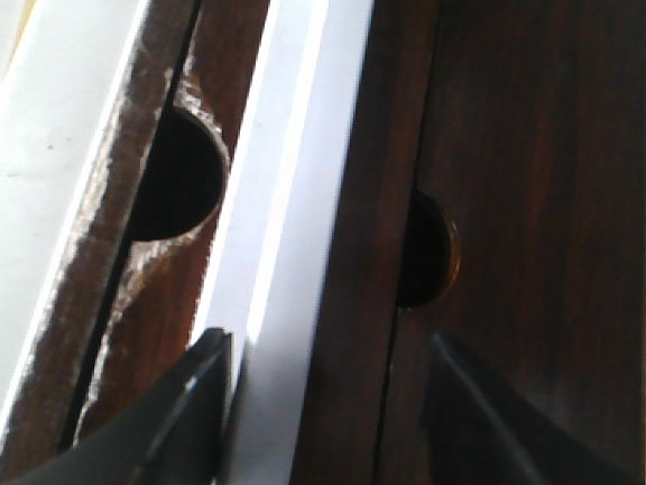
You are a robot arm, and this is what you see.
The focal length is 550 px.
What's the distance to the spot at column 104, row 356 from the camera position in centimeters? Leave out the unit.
14.2
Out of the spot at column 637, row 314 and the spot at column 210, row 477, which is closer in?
spot at column 210, row 477
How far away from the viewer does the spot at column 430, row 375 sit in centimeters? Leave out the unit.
11.3
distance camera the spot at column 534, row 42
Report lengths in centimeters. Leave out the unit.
20.8
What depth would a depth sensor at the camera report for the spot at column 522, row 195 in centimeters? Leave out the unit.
19.5
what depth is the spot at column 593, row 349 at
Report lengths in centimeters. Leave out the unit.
19.5
